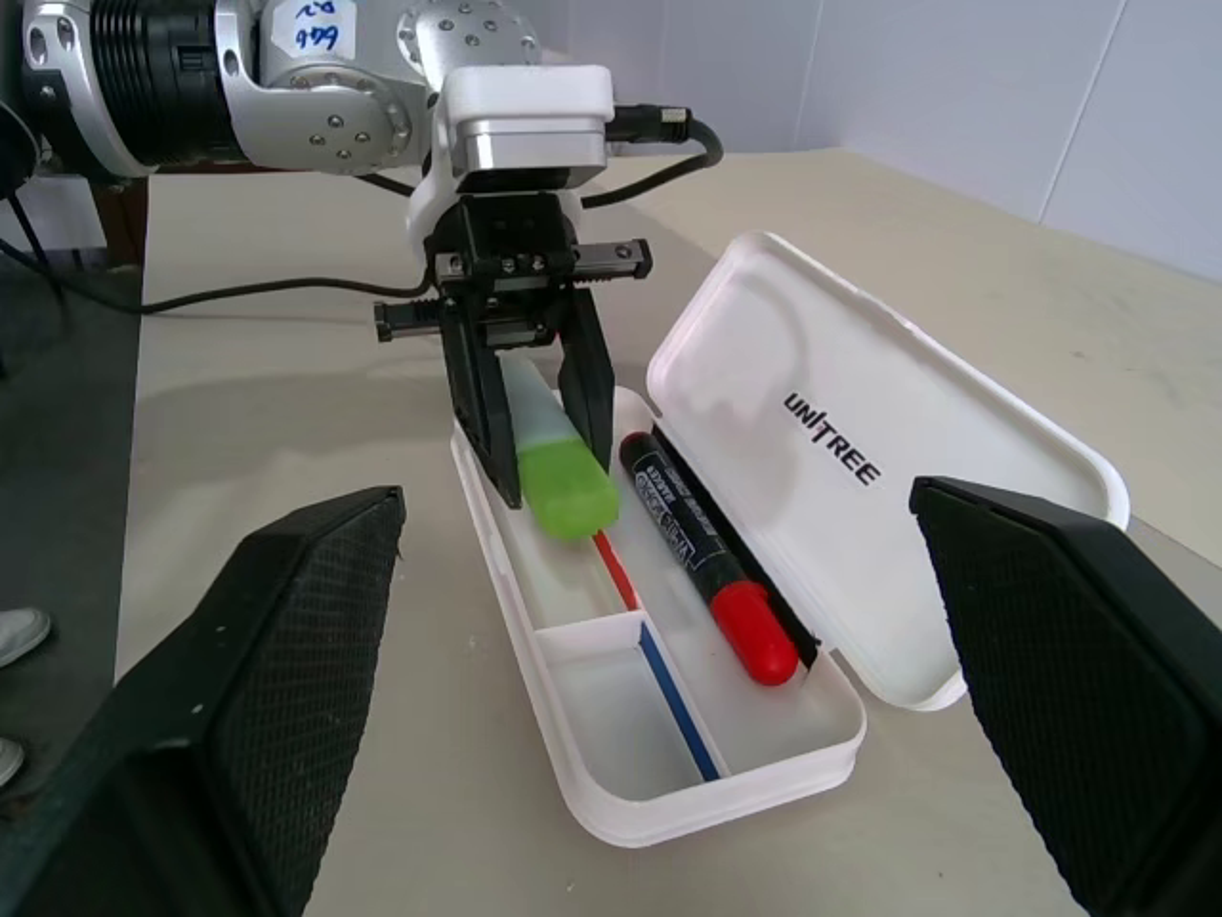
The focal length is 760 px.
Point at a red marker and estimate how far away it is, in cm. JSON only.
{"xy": [736, 600], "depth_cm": 25.0}
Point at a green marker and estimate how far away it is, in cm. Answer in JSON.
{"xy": [569, 495], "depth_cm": 26.0}
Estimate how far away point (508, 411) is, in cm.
26.1
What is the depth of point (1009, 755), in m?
0.078
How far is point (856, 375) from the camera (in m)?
0.280
